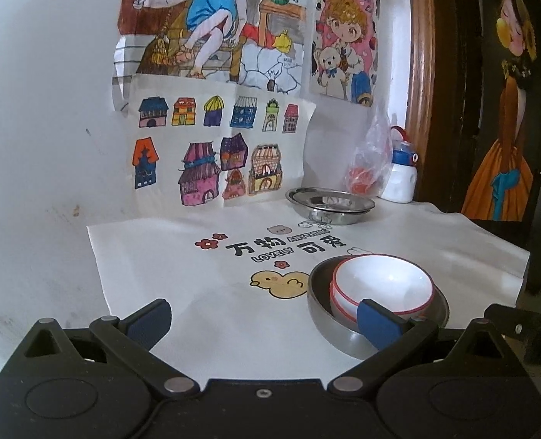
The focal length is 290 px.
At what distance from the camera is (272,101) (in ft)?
1.741

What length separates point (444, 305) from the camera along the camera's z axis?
0.631ft

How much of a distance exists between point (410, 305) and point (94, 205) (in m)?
0.436

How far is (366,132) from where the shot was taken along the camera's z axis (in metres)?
0.743

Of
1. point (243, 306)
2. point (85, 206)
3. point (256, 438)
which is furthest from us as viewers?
point (85, 206)

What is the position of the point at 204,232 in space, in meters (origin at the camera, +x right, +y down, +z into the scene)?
(-0.099, 0.019, 0.421)

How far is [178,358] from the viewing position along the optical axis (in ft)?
0.638

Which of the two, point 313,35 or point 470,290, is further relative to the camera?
point 313,35

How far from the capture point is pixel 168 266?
320mm

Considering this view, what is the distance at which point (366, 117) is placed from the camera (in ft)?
2.382

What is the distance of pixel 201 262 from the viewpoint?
0.339 meters

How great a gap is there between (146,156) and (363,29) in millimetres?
628

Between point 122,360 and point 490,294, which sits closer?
point 122,360

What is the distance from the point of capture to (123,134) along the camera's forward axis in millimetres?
384

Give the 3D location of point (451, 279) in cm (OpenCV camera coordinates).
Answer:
(25.9, 8.2, 34.7)

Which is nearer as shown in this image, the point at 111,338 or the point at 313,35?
the point at 111,338

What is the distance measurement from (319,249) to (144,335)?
328 millimetres

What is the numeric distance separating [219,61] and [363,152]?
411 mm

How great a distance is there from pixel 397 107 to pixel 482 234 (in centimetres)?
44.0

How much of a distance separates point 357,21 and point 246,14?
1.127 ft

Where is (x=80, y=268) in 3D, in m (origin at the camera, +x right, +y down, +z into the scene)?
(-0.313, 0.078, 0.397)

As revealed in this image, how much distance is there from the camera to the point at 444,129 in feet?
2.499

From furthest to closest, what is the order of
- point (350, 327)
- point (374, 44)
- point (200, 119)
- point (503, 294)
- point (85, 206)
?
point (374, 44) → point (200, 119) → point (85, 206) → point (503, 294) → point (350, 327)
